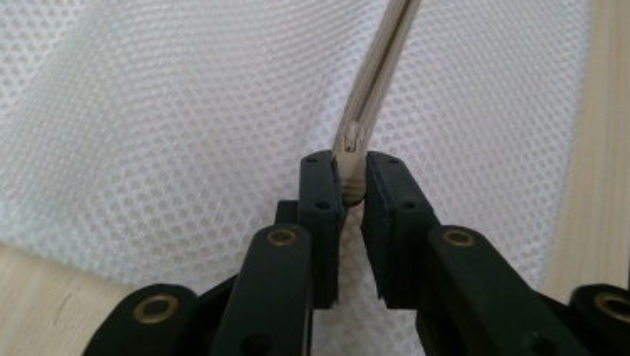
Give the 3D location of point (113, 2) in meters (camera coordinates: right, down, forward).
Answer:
(-0.078, -0.068, 0.143)

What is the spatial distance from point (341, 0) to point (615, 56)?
12.4 centimetres

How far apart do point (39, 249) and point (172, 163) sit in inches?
1.92

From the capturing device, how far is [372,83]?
14.2 cm

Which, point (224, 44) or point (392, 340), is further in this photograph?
point (224, 44)

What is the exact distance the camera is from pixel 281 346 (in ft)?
0.160

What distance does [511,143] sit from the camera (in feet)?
0.460

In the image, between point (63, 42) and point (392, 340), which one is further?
point (63, 42)

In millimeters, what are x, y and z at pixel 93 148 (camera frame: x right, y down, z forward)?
(-75, -10, 126)

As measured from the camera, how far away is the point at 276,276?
62 mm

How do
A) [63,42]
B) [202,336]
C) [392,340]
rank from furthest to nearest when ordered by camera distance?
[63,42]
[392,340]
[202,336]

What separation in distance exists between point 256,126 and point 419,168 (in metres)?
0.061

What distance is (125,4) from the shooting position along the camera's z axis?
0.468 feet

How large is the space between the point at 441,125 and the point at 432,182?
0.078 ft

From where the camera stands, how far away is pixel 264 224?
0.391 ft

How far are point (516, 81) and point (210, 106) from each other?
123mm

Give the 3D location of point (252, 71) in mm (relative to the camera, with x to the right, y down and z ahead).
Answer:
(-23, -40, 139)

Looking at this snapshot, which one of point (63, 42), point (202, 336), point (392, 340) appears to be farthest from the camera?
point (63, 42)

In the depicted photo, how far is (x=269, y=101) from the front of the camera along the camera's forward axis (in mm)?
137

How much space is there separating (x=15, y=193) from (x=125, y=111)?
0.043m

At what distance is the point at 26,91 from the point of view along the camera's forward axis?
130 mm

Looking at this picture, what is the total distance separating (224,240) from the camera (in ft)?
0.396
